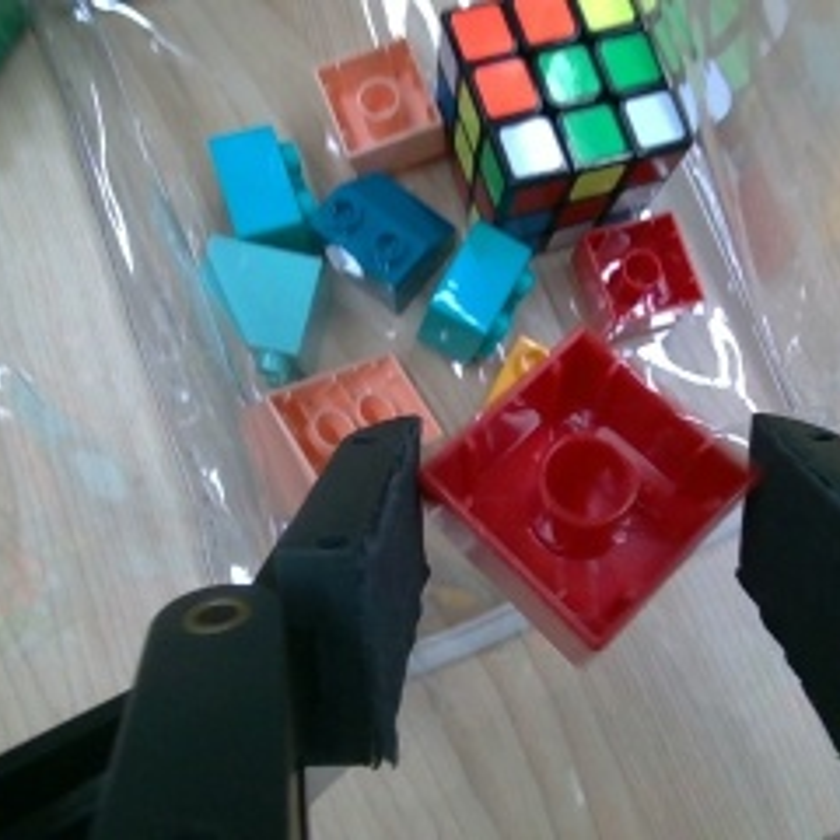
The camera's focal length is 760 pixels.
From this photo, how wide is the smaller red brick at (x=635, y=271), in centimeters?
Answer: 3.7
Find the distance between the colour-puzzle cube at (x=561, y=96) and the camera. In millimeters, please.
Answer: 206
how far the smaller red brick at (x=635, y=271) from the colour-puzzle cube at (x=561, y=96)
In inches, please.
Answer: 2.5
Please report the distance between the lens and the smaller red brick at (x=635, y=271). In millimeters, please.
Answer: 247
